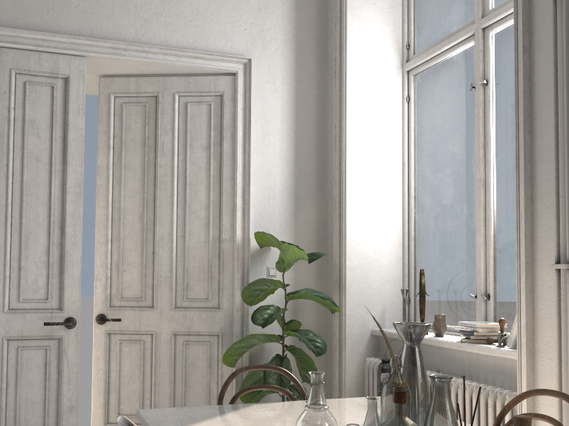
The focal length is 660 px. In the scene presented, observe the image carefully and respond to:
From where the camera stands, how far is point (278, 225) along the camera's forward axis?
4925 millimetres

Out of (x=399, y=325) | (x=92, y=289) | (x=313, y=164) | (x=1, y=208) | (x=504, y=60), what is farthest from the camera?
(x=92, y=289)

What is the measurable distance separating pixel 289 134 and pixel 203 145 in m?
0.66

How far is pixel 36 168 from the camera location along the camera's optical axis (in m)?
4.41

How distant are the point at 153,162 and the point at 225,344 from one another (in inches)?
57.3

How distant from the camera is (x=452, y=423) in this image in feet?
5.66

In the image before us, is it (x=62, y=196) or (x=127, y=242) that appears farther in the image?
(x=127, y=242)

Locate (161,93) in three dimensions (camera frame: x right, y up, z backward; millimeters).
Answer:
(-919, 889, -4946)

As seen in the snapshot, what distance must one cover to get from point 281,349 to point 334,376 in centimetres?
44

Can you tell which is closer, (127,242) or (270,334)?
(270,334)

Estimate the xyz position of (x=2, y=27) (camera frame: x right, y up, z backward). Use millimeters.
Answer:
(-1868, 1231, -4380)

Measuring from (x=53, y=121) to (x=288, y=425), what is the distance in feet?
9.93

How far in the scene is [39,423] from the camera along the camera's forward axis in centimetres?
426

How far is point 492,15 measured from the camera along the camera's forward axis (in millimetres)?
4033

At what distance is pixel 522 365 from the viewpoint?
2.94 m

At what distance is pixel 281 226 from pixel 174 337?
1137mm

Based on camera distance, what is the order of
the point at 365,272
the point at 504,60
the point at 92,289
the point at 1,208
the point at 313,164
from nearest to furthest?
the point at 504,60 → the point at 1,208 → the point at 365,272 → the point at 313,164 → the point at 92,289

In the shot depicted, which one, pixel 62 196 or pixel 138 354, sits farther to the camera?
pixel 138 354

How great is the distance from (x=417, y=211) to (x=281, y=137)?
115 centimetres

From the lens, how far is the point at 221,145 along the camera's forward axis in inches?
193

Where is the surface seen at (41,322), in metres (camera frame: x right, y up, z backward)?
(-1.61, -0.73, -4.30)

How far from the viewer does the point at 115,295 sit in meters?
4.83

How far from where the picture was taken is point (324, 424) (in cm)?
199
